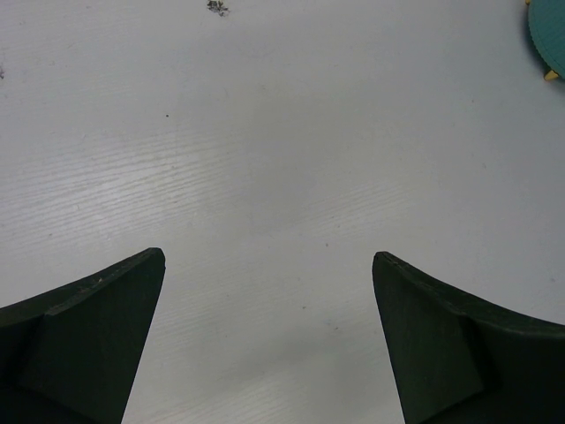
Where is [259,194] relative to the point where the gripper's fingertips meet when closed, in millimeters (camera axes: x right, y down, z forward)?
(-11, -37, 157)

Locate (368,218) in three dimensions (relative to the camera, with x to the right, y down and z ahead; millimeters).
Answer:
(83, 1, 319)

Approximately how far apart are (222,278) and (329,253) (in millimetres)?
96

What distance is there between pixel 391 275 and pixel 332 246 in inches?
7.36

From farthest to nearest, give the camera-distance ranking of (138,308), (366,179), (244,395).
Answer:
1. (366,179)
2. (244,395)
3. (138,308)

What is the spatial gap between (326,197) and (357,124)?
78mm

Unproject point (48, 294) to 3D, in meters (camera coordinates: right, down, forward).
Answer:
(-0.063, 0.021, 0.093)

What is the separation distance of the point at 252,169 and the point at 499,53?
295 mm

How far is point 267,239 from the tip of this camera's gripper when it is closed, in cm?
15.3

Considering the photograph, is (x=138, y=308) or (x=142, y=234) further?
(x=142, y=234)

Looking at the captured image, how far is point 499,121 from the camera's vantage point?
35.2 centimetres

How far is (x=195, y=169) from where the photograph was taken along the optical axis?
0.987 feet

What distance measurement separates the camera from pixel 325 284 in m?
0.30

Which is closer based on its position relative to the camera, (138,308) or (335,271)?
(138,308)

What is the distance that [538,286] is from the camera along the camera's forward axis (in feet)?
1.10

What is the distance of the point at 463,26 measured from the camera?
0.36 metres

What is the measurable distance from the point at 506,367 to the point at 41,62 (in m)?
0.37

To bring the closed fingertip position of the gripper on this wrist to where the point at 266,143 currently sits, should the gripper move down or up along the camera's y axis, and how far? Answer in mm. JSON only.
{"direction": "up", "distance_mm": 84}

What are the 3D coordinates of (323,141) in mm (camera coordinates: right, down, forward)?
(41, -70, 321)

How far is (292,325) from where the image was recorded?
297mm

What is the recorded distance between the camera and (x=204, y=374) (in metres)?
0.28

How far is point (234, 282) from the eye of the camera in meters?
0.29

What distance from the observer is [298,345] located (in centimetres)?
29.6

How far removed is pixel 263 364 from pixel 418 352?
0.705 feet

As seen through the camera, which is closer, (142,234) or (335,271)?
(142,234)

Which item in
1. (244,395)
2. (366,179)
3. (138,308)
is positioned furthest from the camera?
(366,179)

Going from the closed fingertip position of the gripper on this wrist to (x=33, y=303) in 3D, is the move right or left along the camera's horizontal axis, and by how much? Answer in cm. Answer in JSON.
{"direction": "left", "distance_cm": 5.7}
